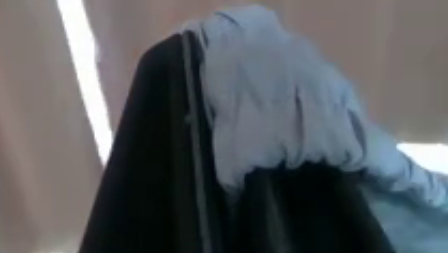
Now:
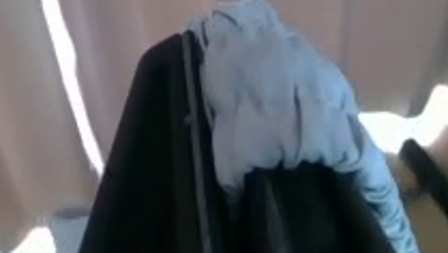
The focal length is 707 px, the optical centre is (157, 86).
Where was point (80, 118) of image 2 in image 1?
[100, 131]
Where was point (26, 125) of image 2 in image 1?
[41, 134]
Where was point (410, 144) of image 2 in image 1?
out of view
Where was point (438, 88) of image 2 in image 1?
out of view
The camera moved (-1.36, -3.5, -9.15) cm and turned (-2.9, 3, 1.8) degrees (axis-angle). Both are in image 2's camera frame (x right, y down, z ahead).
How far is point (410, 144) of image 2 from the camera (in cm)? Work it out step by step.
Same point in image 1: out of view, so can't triangulate
Depth ≈ 131.1 cm
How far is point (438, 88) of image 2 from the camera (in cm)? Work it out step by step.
Same point in image 1: out of view, so can't triangulate
Depth ≈ 129.5 cm
